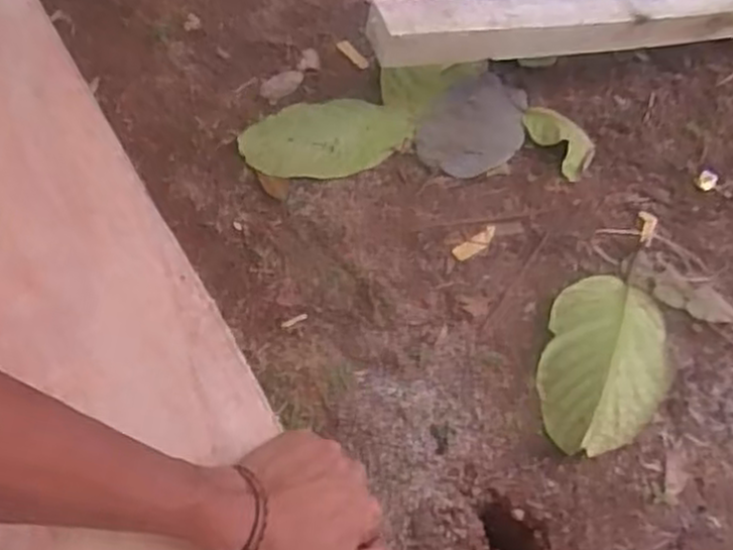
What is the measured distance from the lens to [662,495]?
0.65m

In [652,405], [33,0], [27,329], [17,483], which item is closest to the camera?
[17,483]

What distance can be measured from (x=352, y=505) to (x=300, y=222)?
34.7 centimetres

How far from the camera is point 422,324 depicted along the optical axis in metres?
0.71

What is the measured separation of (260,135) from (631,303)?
1.315 ft

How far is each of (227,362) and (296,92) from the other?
407 mm

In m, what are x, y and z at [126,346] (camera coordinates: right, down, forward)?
(-0.174, 0.052, 0.557)

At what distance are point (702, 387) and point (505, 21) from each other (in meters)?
0.38

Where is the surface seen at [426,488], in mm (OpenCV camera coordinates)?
(48, 171, 634)

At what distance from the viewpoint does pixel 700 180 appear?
2.765ft

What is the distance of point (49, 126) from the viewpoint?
0.67 metres

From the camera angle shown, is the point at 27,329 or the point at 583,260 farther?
the point at 583,260

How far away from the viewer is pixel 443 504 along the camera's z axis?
2.061ft

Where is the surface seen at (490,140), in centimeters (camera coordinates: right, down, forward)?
(12.9, -14.0, 82.5)

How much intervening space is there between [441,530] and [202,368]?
0.23 meters

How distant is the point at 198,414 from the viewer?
54.3 centimetres

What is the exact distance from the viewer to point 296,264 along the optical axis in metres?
0.74

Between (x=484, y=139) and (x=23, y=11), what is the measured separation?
0.49 metres

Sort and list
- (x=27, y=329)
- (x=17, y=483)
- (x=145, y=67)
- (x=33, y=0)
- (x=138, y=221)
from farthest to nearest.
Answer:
(x=145, y=67)
(x=33, y=0)
(x=138, y=221)
(x=27, y=329)
(x=17, y=483)

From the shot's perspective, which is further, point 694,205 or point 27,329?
point 694,205

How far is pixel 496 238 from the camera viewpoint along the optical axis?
77.9 cm

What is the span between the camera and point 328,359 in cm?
68.5

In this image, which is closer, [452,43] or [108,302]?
[108,302]
